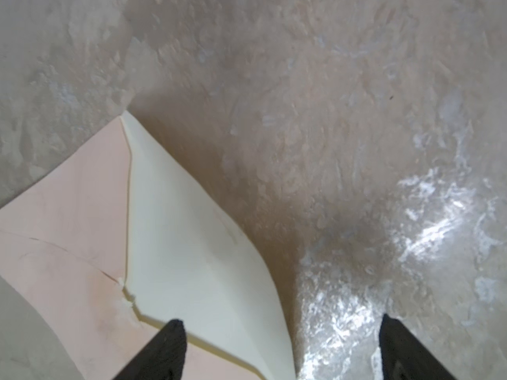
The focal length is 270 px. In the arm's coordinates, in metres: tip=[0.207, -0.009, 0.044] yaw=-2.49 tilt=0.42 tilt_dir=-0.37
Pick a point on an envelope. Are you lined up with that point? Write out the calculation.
Envelope: at (82, 220)
Spot straight below the gripper: (297, 289)
Gap right in the picture ≈ -0.120 m
Gap up in the picture ≈ 0.027 m
Picture right, in the arm's axes = (cos(yaw), sin(yaw)) = (cos(-2.49), sin(-2.49)) = (-0.795, -0.606)
Picture up, in the arm's axes = (-sin(yaw), cos(yaw)) = (0.606, -0.795)
Move = gap right × picture right + gap up × picture up = -0.120 × (-0.795, -0.606) + 0.027 × (0.606, -0.795) = (0.112, 0.051) m
New position = tip + move = (0.207, -0.009) + (0.112, 0.051) = (0.319, 0.042) m
Length of the move = √(0.112² + 0.051²) = 0.123 m
Lined up (within 0.02 m)? 0.123 ≥ 0.02, so no
